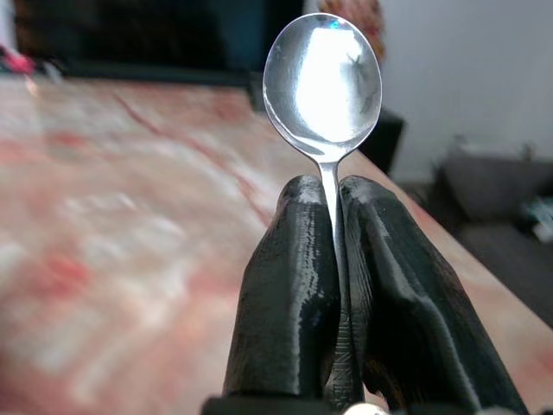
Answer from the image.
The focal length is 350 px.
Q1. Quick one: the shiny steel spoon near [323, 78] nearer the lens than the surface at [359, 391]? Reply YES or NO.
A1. NO

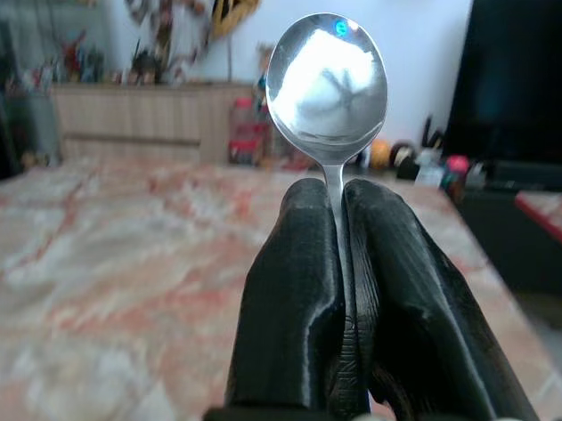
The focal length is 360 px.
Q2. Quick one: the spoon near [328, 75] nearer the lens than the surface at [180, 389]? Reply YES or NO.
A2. YES

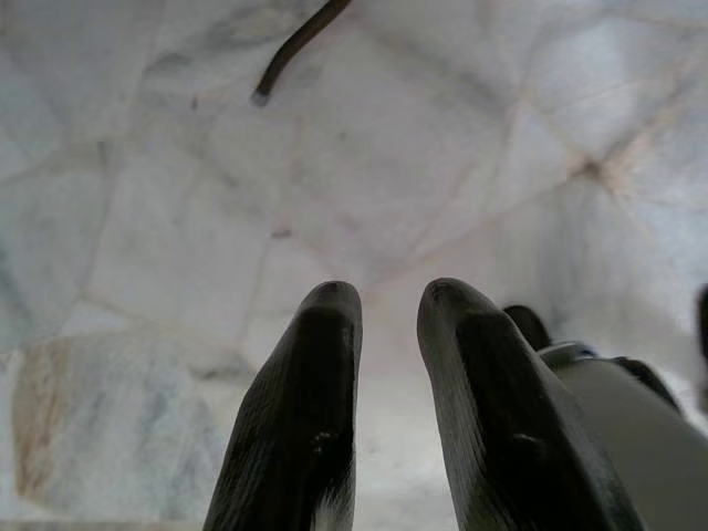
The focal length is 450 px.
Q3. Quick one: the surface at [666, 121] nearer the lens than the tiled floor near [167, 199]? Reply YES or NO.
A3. YES

